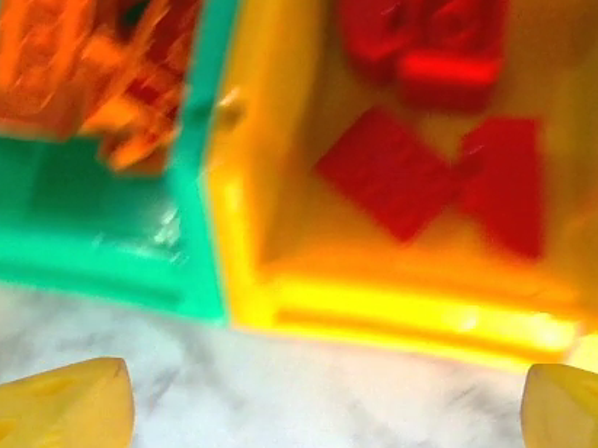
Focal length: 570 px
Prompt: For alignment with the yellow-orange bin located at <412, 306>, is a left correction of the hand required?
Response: No.

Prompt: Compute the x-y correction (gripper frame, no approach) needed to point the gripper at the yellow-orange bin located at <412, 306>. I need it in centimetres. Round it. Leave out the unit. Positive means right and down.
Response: [2, 4]

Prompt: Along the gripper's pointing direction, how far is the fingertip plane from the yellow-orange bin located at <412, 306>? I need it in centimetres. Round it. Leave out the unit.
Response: 7

